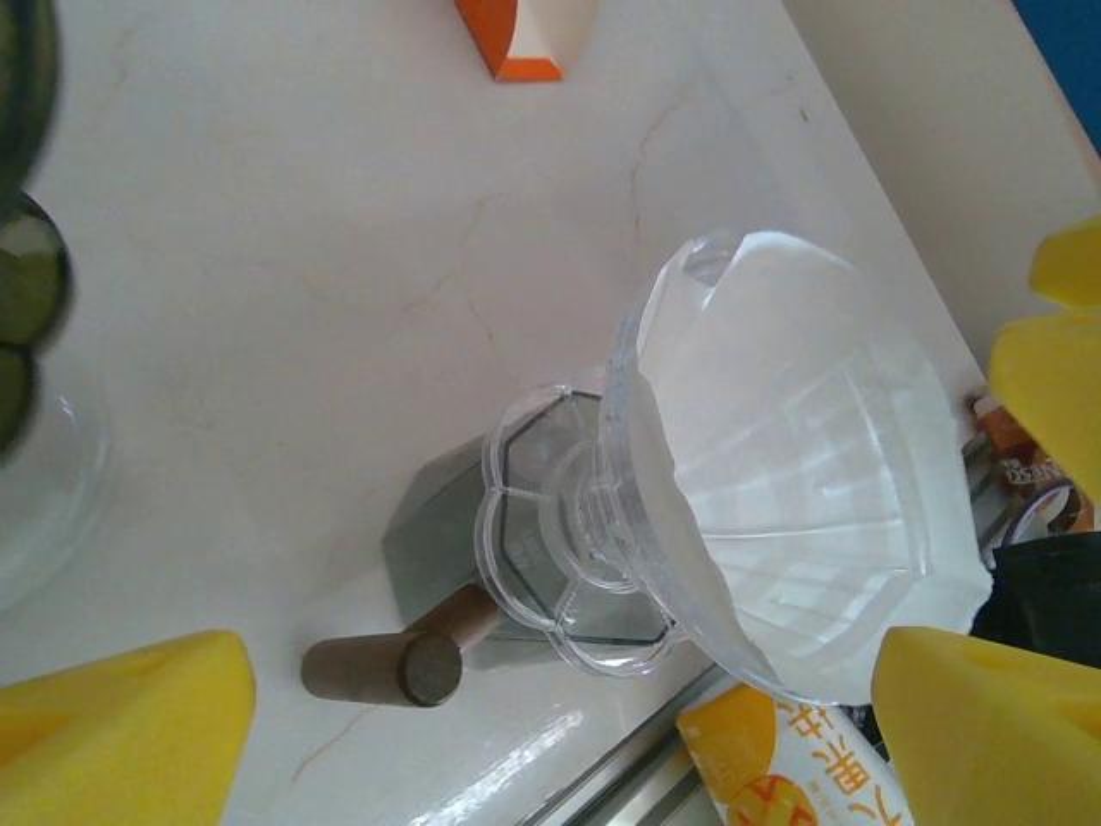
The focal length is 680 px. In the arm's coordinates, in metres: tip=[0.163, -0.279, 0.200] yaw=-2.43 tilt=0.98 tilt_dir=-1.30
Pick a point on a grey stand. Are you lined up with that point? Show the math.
Grey stand: pixel (439, 517)
Spot straight below the gripper: (299, 687)
Offset right in the image ≈ 0.032 m
Offset up in the image ≈ 0.053 m
Image right, in the arm's axes = (cos(yaw), sin(yaw)) = (cos(-2.43), sin(-2.43)) = (-0.757, -0.653)
Image up, in the arm's axes = (-sin(yaw), cos(yaw)) = (0.653, -0.757)
Move = offset right * image right + offset up * image up = 0.032 * (-0.757, -0.653) + 0.053 * (0.653, -0.757) = (0.010, -0.061) m
Target = tip + move = (0.163, -0.279) + (0.010, -0.061) = (0.173, -0.340) m
Distance to move = sqrt(0.010^2 + (-0.061)^2) = 0.062 m
Lined up (within 0.02 m)? 0.062 >= 0.02, so no
